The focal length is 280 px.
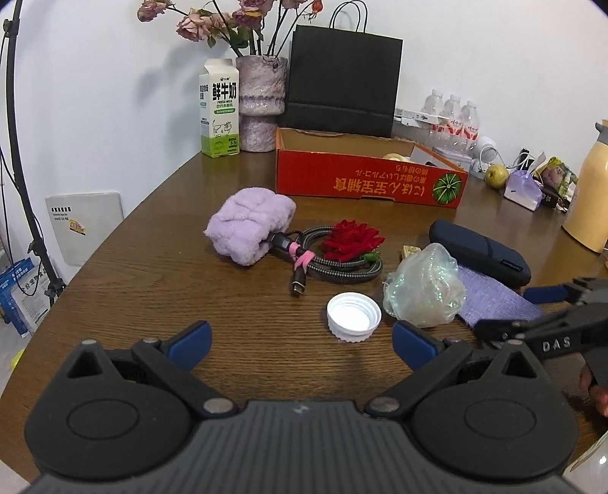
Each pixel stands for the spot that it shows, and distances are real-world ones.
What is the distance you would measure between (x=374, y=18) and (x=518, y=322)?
793 mm

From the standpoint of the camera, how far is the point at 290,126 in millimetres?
630

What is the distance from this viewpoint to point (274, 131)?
653 millimetres

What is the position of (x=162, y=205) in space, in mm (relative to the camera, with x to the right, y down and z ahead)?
(-211, -73, 386)

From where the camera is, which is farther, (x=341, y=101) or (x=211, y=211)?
(x=341, y=101)

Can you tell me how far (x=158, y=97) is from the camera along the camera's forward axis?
2.182 ft

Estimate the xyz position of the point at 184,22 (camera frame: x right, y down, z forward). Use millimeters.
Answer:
(-232, -454, 383)

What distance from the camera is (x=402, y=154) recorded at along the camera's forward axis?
626 mm

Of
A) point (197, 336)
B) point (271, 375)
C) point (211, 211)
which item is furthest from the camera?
point (211, 211)

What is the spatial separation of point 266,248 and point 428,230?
0.773 feet

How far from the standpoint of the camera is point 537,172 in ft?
2.425

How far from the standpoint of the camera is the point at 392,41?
503 mm

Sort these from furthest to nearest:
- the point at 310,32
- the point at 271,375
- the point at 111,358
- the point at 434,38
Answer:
the point at 434,38 → the point at 310,32 → the point at 271,375 → the point at 111,358

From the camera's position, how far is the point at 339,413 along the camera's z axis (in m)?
0.056

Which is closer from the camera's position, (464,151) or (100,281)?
(100,281)

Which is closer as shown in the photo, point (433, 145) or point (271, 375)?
point (271, 375)

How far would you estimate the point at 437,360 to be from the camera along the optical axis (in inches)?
3.12

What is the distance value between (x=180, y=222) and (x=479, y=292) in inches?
14.33

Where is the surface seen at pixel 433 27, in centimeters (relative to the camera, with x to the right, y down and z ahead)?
(37.3, -64.4, 55.3)

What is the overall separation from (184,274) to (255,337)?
0.343 ft

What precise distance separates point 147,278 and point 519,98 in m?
1.105

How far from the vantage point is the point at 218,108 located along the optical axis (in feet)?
1.817

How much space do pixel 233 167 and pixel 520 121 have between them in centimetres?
94.0
